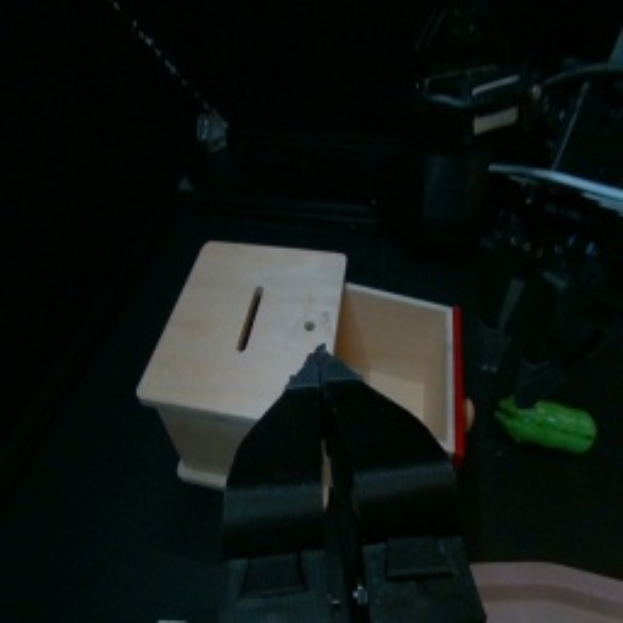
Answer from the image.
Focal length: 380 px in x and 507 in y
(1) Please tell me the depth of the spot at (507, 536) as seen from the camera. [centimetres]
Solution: about 35.1 cm
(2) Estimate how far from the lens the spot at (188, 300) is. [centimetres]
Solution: about 39.0 cm
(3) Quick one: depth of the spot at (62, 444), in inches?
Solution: about 17.4 in
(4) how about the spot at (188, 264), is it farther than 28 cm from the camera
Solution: yes
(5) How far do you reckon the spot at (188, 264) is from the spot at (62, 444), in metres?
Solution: about 0.260 m
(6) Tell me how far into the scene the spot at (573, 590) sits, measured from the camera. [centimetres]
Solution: about 30.4 cm
